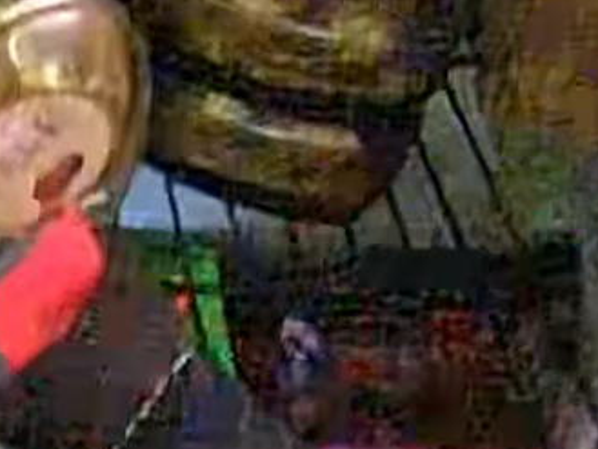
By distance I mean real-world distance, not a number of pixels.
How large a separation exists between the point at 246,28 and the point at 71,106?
0.07m

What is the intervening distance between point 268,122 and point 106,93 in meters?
0.06

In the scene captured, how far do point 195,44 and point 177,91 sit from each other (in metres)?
0.02

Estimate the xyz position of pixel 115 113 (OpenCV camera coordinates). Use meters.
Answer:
(-0.056, -0.034, 0.447)

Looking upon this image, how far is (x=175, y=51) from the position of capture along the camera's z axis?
18.46 inches

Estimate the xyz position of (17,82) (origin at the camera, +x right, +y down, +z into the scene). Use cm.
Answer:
(-8.0, -4.0, 40.9)

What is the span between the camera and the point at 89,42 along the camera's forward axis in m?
0.43

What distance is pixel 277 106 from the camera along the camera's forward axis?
47.4 centimetres

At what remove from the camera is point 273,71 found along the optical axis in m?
0.47

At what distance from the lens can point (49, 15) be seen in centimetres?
41.8

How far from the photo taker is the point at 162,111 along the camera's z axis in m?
0.47

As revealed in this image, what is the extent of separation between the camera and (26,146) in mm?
420

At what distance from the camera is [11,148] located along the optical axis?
41.9 centimetres

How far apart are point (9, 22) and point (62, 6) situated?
0.060 feet

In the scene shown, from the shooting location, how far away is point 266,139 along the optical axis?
1.563 ft

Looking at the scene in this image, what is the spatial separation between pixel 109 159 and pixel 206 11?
58 mm

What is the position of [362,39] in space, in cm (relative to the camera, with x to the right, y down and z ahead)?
(2.0, -5.8, 46.4)
